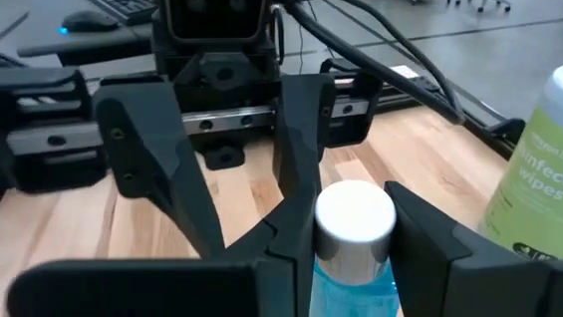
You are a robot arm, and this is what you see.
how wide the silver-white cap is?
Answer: 1.9 centimetres
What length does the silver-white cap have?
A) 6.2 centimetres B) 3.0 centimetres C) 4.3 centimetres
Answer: B)
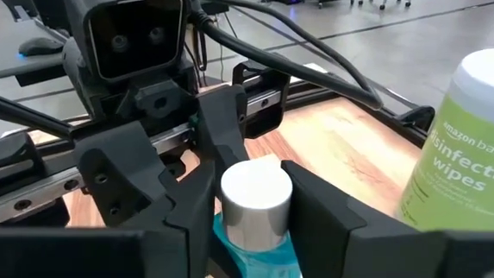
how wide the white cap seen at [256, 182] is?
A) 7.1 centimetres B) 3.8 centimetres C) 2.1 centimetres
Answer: C)
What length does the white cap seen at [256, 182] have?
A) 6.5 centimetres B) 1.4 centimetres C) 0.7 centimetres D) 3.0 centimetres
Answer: D)
